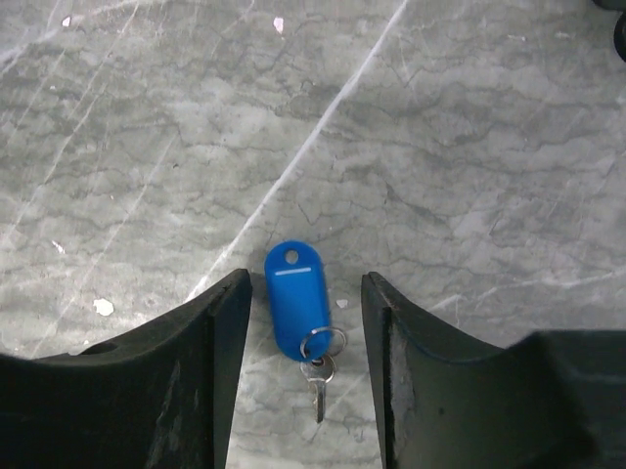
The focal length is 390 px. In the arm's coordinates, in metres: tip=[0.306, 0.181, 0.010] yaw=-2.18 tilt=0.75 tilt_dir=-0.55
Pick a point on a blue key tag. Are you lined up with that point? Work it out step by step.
Blue key tag: pixel (296, 299)
Where the gripper would land if lowered straight down: (312, 275)
Offset right in the image ≈ -0.007 m
Offset up in the image ≈ -0.010 m
Image right, in the arm's axes = (cos(yaw), sin(yaw)) = (cos(-2.18), sin(-2.18)) = (-0.572, -0.820)
Image up, in the arm's axes = (-sin(yaw), cos(yaw)) = (0.820, -0.572)
Move = offset right × image right + offset up × image up = -0.007 × (-0.572, -0.820) + (-0.010) × (0.820, -0.572) = (-0.004, 0.011) m
Goal = tip + move = (0.306, 0.181) + (-0.004, 0.011) = (0.302, 0.192) m
Length of the move = √((-0.004)² + 0.011²) = 0.012 m
Lined up (within 0.02 m)? 0.012 < 0.02, so yes
